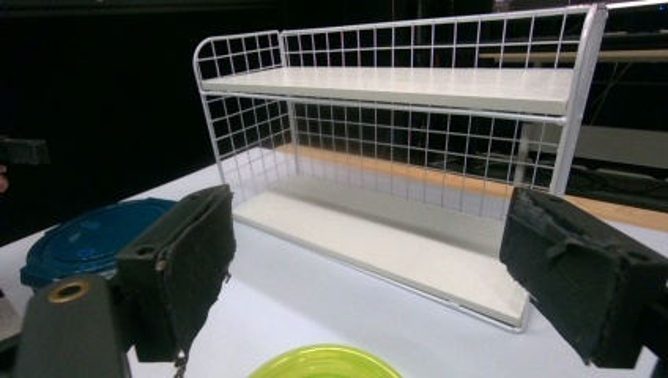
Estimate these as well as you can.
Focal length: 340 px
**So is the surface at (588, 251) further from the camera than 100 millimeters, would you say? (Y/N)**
N

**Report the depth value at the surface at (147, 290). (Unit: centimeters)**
6.9

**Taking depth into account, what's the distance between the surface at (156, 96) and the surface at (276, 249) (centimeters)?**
96.9

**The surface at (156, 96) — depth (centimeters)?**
115.1

